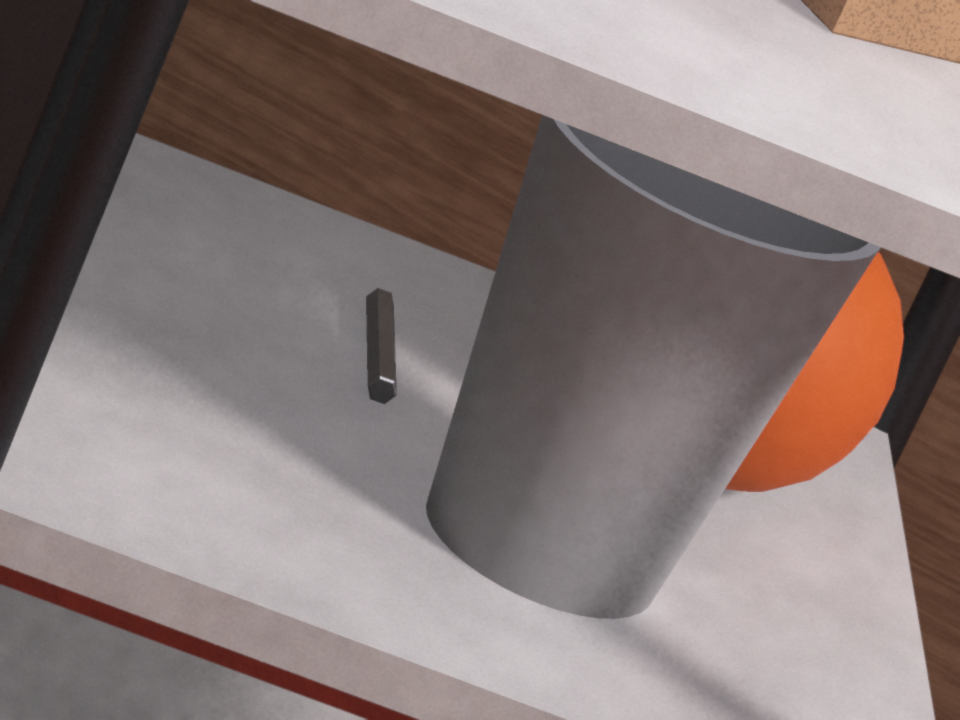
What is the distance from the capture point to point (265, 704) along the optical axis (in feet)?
3.91

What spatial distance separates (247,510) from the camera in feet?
3.16

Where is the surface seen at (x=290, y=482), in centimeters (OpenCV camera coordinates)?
(-4.4, 2.8, 98.6)

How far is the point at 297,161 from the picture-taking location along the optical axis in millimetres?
3757

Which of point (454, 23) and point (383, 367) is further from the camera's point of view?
point (383, 367)

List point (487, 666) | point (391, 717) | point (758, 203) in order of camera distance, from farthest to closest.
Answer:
point (391, 717) > point (758, 203) > point (487, 666)

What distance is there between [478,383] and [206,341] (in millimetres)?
90

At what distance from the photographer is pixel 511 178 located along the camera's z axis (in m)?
3.69

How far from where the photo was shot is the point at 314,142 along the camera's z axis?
374.7 centimetres

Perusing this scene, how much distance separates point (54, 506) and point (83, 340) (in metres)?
0.09

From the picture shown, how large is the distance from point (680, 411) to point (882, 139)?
83 millimetres

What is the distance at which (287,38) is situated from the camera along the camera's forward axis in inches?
146.93

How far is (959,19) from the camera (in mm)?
978

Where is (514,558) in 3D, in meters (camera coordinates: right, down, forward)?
(0.008, 0.045, 0.977)

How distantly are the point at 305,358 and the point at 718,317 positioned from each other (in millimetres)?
146

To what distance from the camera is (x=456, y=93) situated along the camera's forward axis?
3.69 metres

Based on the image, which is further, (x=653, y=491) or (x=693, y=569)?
(x=693, y=569)
